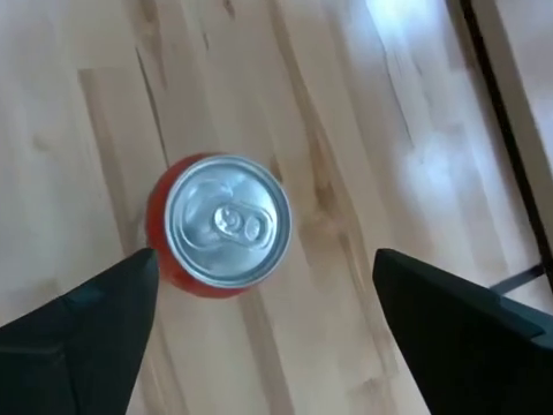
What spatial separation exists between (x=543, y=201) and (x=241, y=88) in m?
0.34

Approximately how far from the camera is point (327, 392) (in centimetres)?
29.3

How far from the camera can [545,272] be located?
0.41m

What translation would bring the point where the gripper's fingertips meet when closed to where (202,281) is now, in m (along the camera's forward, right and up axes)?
(0.032, -0.029, -0.011)

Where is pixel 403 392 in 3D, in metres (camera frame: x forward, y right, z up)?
(0.322, 0.105, -0.154)

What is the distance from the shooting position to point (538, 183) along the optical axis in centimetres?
41.1

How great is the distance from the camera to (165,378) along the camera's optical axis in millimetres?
244

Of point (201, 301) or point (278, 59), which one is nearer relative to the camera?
point (201, 301)

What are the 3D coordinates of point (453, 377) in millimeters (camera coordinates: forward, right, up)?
(79, 35, -34)

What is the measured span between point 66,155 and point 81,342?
0.698ft

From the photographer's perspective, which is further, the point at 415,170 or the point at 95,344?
the point at 415,170

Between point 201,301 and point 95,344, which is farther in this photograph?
point 201,301

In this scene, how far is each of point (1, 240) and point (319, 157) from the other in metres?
0.24

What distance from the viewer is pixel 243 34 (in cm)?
30.4

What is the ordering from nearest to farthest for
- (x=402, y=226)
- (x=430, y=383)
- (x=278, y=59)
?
(x=430, y=383), (x=278, y=59), (x=402, y=226)

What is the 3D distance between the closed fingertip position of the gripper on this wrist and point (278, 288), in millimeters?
183

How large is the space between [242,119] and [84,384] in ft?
0.83

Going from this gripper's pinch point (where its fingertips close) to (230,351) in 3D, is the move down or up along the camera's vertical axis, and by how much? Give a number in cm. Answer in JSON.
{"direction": "down", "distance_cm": 8.5}

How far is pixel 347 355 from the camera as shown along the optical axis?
0.30 meters

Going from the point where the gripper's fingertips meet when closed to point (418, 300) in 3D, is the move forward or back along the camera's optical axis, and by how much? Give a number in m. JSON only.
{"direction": "back", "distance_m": 0.021}

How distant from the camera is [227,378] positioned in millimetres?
262

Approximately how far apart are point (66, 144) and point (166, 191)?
0.456ft

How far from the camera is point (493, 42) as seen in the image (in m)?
0.42

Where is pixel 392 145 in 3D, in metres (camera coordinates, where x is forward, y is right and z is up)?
(0.354, 0.105, 0.057)

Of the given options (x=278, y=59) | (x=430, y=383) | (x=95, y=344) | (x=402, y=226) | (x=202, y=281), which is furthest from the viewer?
(x=402, y=226)

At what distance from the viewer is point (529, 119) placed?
406mm

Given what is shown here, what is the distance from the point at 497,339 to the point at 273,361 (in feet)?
0.76
